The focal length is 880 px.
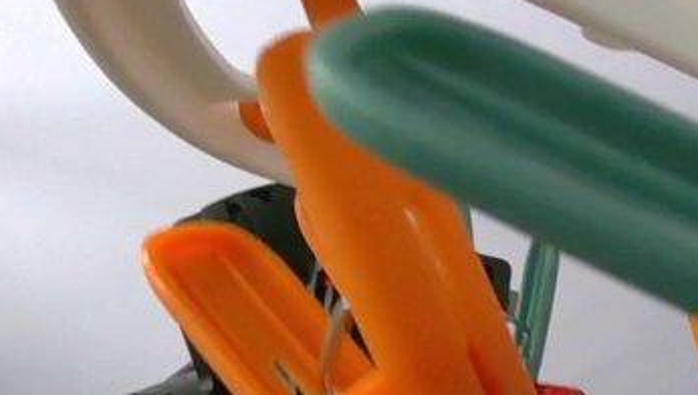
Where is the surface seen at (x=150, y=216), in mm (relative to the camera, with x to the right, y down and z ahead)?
(-163, 19, 771)

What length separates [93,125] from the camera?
2.598 ft

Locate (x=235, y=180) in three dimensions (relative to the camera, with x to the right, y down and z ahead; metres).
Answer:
(-0.091, -0.012, 0.751)

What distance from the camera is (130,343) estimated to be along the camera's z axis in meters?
0.768

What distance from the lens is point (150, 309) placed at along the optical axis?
765mm

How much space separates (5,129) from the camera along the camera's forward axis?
0.815 metres

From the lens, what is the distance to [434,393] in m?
0.083

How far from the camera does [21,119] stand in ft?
2.660

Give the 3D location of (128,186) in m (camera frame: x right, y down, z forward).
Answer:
(-0.182, -0.007, 0.779)

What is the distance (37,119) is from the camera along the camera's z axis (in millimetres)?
807

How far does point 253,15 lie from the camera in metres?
0.764

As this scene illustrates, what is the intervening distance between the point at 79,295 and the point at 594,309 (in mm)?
436

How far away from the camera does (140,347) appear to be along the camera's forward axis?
2.509 ft
